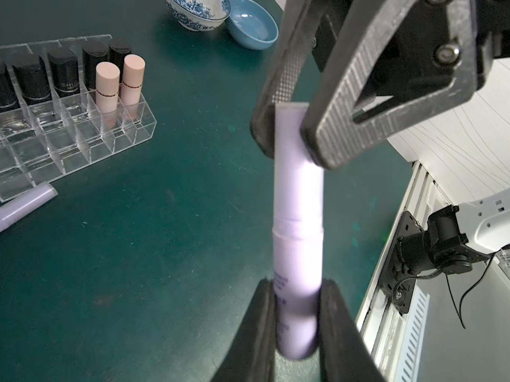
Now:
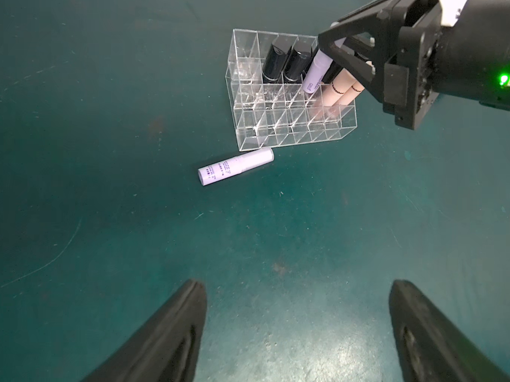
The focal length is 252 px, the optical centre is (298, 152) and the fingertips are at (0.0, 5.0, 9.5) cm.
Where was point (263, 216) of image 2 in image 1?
[65, 258]
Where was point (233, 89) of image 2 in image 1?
out of view
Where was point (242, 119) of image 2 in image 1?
out of view
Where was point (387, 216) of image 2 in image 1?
[223, 191]
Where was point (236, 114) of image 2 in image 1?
out of view
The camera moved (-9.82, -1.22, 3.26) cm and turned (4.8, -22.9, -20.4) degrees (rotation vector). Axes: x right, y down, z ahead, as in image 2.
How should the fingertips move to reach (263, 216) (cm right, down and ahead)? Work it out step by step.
In image 1: (65, 258)
Lens distortion: small
With the camera's turn undone = (65, 258) rotated by (-4.8, 22.9, 20.4) degrees = (184, 200)
Parallax in x = 184 - 263 = -79 px
Pixels from centre = 184 - 298 = -114 px
Depth = (focal length * move right - pixels from centre * move ahead) / parallax = (252 * (-9.82) - (-114) * 3.26) / (-79) = (-2474.64 - (-371.64)) / (-79) = -2103 / (-79) = 26.6 cm
Right of the camera ~ -3.7 cm
Down from the camera ~ 6.3 cm
Offset = (right, down, depth) - fingertips = (-3.7, 6.3, 26.6) - (0.0, 5.0, 9.5) = (-3.7, 1.3, 17.1) cm
Between the fingers? no
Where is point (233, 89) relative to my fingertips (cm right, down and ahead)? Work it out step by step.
In image 1: out of view, so can't triangulate
Depth by eye ~ 29.9 cm
Right of the camera ~ -7.6 cm
Down from the camera ~ -7.0 cm
Offset = (right, down, depth) - fingertips = (-7.6, -7.0, 29.9) - (0.0, 5.0, 9.5) = (-7.6, -12.0, 20.4) cm
Between the fingers? no
